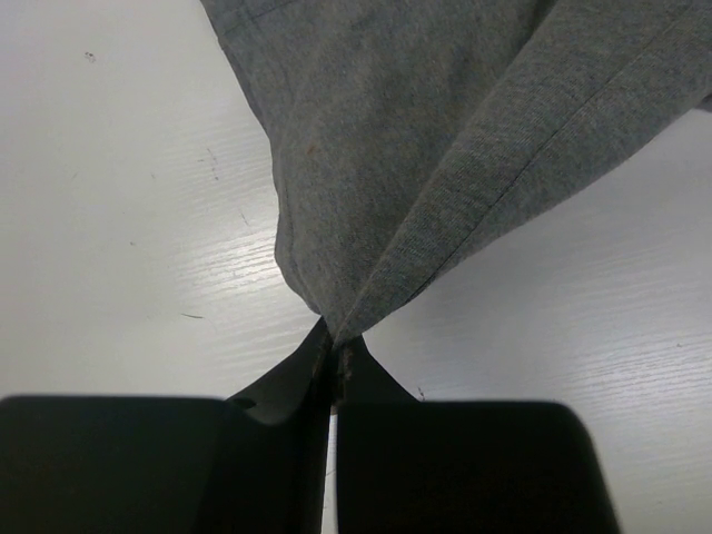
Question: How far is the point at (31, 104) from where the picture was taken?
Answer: ~0.268 m

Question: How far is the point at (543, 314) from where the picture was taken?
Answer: ~0.246 m

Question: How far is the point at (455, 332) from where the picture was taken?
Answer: ~0.252 m

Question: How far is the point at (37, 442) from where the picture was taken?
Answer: ~0.032 m

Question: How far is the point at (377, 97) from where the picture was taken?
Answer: ~0.219 m

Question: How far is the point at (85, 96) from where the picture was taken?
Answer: ~0.264 m

